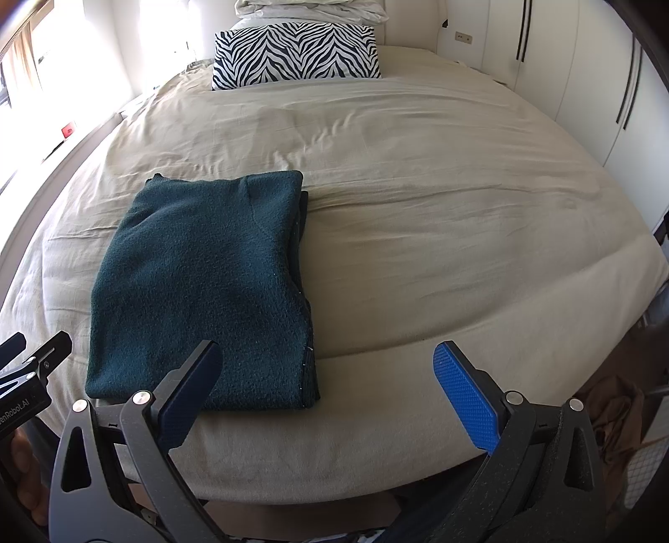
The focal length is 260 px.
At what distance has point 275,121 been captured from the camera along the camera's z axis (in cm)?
40.8

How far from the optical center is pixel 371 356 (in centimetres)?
17.3

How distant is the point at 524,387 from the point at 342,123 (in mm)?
448

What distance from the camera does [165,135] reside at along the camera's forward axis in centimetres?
43.1

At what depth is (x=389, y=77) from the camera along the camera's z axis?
0.657 m

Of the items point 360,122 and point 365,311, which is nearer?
point 365,311

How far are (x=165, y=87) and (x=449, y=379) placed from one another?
4.955ft

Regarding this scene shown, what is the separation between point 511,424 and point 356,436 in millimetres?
118

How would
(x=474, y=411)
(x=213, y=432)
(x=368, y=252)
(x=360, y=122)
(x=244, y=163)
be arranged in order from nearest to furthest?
(x=474, y=411) → (x=213, y=432) → (x=368, y=252) → (x=244, y=163) → (x=360, y=122)

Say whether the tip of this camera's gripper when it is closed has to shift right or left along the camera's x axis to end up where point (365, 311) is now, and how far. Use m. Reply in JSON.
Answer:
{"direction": "right", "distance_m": 0.030}

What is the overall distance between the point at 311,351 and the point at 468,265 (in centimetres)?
16.5

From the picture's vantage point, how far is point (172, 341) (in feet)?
0.517

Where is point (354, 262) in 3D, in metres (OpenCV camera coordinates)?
(0.025, -0.005, 0.221)

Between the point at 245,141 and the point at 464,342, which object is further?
the point at 245,141

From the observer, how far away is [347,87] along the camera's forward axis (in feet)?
1.845

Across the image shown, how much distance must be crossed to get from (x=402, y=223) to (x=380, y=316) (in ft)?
0.344

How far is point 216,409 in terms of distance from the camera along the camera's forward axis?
0.143m

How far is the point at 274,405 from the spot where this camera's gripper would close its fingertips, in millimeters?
62

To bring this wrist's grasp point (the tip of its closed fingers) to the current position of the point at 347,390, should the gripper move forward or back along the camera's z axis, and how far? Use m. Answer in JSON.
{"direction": "forward", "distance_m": 0.030}

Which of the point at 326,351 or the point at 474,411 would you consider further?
the point at 326,351

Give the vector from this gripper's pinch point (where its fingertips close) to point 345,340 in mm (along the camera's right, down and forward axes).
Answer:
(14, 16, 51)

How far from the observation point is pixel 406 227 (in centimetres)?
24.3

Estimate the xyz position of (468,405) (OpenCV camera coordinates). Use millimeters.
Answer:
(49, 48, 69)

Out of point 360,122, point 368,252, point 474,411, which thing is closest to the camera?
point 474,411

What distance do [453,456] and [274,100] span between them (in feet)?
2.209

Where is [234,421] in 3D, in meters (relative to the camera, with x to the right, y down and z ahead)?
(-0.062, 0.104, 0.144)

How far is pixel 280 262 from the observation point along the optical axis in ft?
0.645
